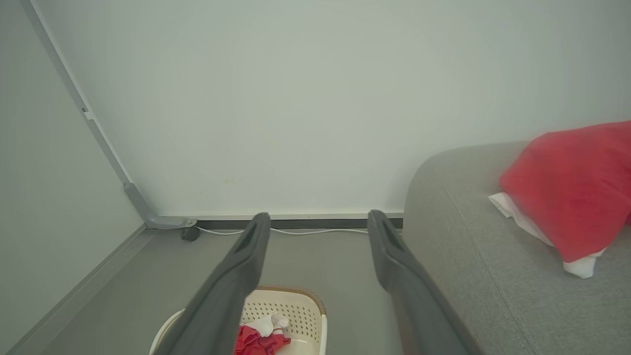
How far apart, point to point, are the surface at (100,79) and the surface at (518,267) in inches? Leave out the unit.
41.5
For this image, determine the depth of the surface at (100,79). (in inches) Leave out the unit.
27.8
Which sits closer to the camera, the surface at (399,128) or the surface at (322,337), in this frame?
surface at (322,337)
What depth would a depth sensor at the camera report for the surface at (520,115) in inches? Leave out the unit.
23.3
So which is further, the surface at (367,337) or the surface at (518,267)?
surface at (367,337)
